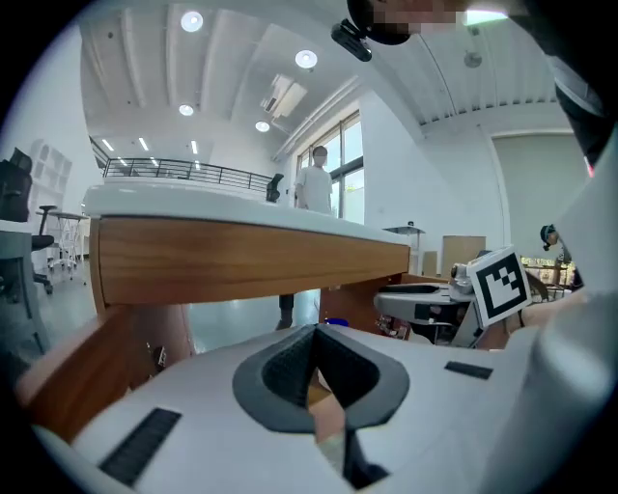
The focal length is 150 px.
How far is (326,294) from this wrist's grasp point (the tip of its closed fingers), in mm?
570

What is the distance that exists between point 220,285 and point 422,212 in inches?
103.75

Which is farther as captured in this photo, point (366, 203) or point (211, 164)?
point (211, 164)

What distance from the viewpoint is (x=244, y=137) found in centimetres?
515.6

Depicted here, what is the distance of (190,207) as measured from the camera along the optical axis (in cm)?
10.0

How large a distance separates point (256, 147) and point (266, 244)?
7532mm

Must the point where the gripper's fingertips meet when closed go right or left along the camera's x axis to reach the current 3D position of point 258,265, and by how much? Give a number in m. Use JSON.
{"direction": "left", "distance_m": 0.061}

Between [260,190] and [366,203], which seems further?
[260,190]

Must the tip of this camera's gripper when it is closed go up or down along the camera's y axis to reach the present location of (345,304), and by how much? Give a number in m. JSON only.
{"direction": "down", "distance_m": 0.165}

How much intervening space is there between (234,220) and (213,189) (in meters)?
6.435

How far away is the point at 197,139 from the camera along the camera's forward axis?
169.57 inches

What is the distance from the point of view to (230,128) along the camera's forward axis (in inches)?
186.60

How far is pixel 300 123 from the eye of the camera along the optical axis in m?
4.472

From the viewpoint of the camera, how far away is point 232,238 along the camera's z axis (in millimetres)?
124

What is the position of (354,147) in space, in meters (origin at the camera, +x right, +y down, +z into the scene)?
(1.155, -2.750, 3.322)

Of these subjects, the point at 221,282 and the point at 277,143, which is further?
the point at 277,143

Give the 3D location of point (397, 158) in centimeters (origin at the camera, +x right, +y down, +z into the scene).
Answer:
(155.8, -166.8, 216.9)

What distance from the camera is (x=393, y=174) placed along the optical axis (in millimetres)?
2270

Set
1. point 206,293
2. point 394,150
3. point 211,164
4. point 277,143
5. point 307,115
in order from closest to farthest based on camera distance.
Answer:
1. point 206,293
2. point 394,150
3. point 307,115
4. point 211,164
5. point 277,143

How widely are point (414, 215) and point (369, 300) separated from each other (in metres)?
2.256

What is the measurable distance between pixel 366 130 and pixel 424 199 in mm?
2101

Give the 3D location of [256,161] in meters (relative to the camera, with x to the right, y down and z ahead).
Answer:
(-2.463, -3.998, 5.743)

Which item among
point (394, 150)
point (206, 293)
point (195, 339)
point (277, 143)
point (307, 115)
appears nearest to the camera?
point (206, 293)

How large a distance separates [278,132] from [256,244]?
720.5cm

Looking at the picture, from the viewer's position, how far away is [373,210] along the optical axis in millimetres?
2661

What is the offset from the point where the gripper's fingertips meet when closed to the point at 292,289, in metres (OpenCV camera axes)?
(-0.030, -0.008, 0.054)

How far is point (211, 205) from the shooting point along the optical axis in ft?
0.365
